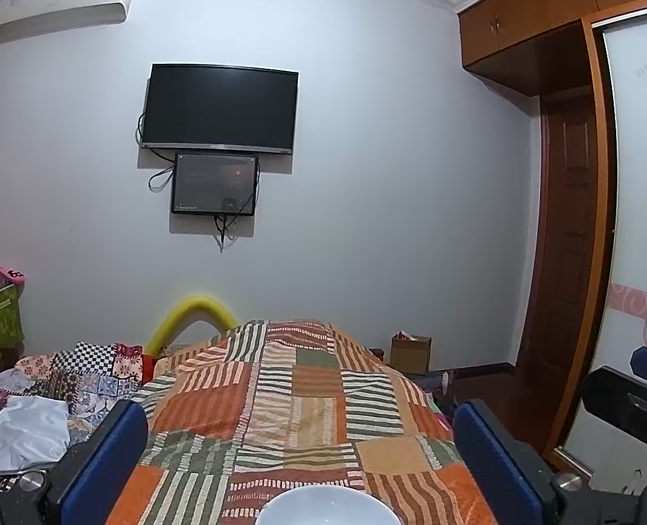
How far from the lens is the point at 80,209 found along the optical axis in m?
1.513

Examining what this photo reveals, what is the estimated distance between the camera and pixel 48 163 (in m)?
1.428

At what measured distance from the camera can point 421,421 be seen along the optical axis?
28.98 inches

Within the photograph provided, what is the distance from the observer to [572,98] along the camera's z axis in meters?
1.860

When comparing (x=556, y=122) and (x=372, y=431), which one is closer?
(x=372, y=431)

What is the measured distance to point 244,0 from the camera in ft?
5.295

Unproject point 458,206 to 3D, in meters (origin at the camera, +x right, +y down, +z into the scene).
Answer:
(0.807, -0.345, 2.116)

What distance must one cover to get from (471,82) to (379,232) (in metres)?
1.213

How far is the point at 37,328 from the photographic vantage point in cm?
148.4

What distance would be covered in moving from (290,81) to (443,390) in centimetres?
172.0

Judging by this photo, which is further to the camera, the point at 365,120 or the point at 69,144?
the point at 365,120

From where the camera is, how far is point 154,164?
63.11 inches

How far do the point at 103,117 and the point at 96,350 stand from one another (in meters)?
1.158

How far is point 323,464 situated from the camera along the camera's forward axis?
0.511m

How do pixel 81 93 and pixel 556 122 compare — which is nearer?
pixel 81 93

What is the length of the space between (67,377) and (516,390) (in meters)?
2.482

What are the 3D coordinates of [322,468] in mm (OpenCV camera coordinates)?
(2, 311, 502)

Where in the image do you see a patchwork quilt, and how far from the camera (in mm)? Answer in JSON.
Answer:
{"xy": [301, 421], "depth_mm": 670}
